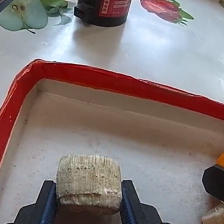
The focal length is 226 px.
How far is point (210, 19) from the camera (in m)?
0.267
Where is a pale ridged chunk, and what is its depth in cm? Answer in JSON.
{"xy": [89, 181], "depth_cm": 10.5}
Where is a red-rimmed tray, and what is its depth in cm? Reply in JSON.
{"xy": [3, 144], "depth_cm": 12.5}
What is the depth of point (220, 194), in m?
0.114
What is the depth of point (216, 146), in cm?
15.8
